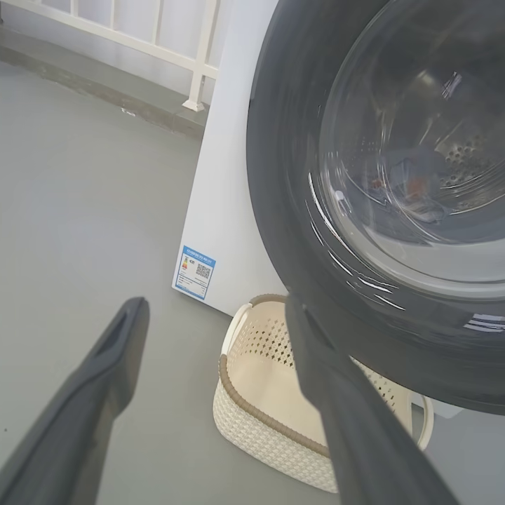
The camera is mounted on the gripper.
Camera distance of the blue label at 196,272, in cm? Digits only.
59.9

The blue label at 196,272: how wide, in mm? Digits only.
62

